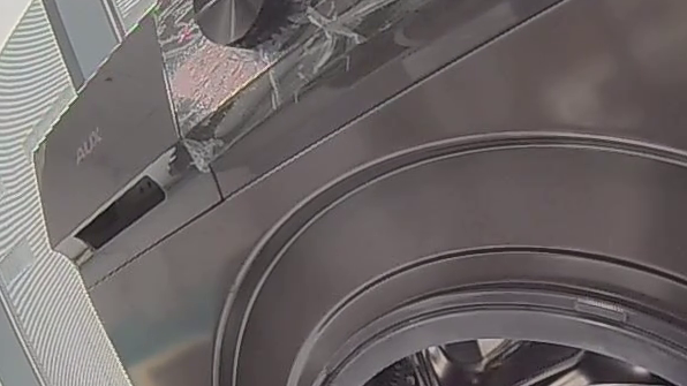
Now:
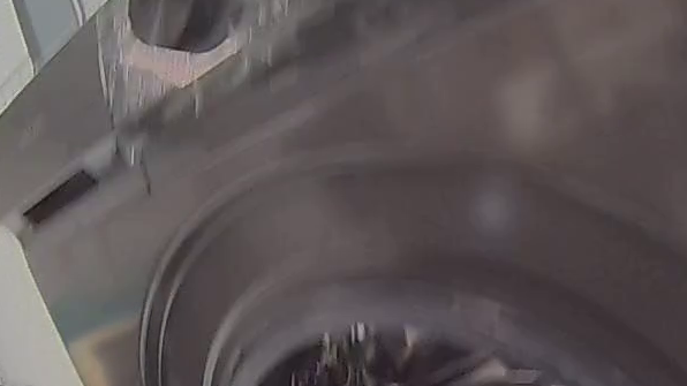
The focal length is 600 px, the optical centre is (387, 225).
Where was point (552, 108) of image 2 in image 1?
[671, 76]
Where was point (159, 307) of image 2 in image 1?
[234, 323]
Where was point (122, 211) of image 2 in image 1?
[192, 222]
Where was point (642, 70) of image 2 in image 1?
out of view
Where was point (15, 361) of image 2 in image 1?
out of view
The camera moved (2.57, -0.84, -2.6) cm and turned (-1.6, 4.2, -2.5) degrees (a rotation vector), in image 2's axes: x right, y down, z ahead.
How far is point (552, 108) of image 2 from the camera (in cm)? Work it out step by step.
Same point in image 1: (671, 76)
Lens distortion: too large to triangulate
Depth ~ 21.7 cm
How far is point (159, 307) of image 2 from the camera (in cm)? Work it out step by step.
Same point in image 1: (234, 323)
Lens distortion: too large to triangulate
Depth ~ 37.5 cm
